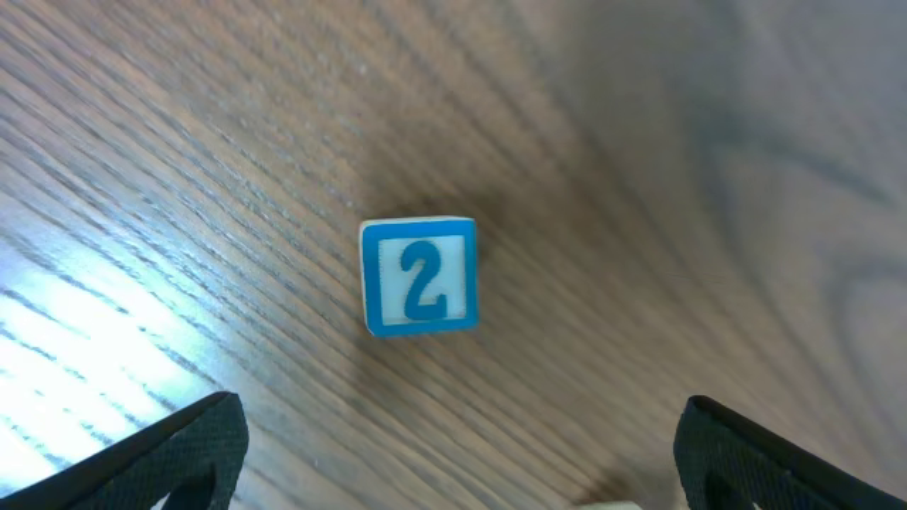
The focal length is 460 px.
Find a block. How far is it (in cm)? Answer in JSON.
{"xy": [417, 250], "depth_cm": 11.9}
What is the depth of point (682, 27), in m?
0.163
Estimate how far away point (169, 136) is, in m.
0.131
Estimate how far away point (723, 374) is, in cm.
18.3
